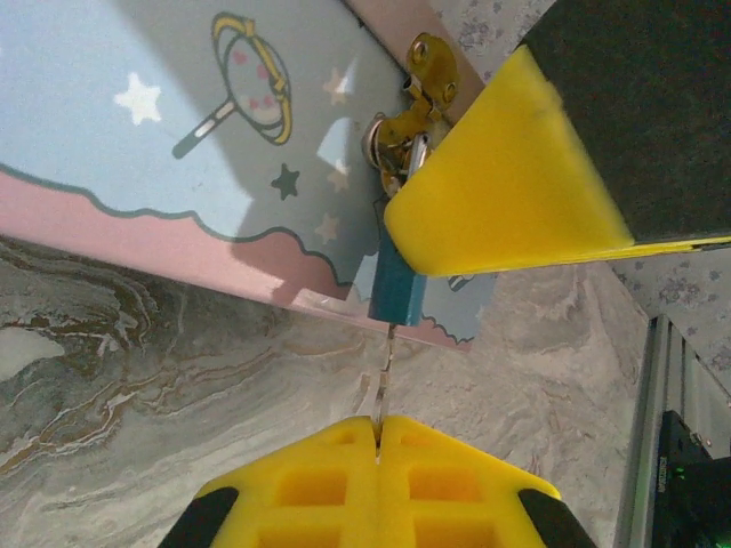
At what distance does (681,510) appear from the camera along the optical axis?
347mm

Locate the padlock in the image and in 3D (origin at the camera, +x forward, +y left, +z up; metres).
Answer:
[396,291], at (0.086, -0.006, -0.003)

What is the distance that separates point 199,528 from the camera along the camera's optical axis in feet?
0.185

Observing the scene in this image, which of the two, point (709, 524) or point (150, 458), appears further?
point (709, 524)

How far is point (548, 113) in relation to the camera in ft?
0.198

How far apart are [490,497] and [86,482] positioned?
14.6 centimetres

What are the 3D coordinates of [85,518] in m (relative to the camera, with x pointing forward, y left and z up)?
(0.144, 0.091, -0.080)

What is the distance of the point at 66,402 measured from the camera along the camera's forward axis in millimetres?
157

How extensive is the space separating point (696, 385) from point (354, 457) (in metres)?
0.642

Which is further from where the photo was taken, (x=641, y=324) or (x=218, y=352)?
(x=641, y=324)

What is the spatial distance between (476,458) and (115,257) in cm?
6.3

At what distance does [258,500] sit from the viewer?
0.203 ft

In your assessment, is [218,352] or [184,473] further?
[218,352]

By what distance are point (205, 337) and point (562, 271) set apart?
0.412 m

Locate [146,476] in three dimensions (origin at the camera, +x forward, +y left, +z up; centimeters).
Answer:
(16.0, 7.8, -7.3)

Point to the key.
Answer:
[385, 370]

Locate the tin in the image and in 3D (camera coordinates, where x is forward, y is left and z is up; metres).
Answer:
(173, 171), at (0.064, 0.027, 0.015)

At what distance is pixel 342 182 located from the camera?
0.294 ft

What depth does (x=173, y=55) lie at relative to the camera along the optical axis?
61 millimetres

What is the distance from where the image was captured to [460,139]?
0.227 ft
